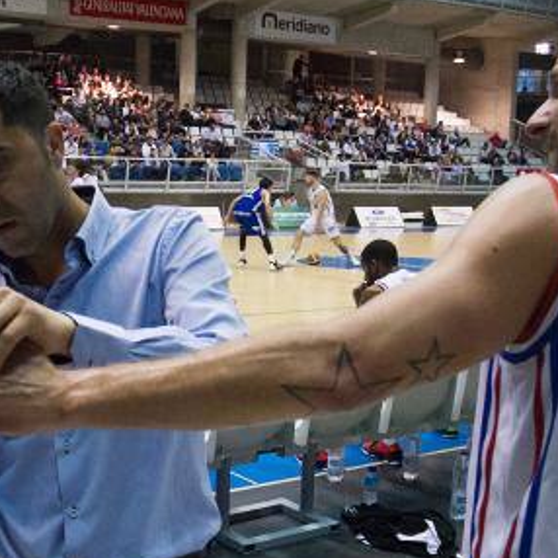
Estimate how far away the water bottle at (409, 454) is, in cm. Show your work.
Edges: (408, 435), (414, 479)
Actual size ≈ 29.8 cm
Size in pixels = sqrt((414 - 408)^2 + (479 - 435)^2) = 44 px
Focal length ≈ 940 px
Distance from the camera = focal length * actual size / size in pixels = 940 * 29.8 / 44 = 636.6 cm
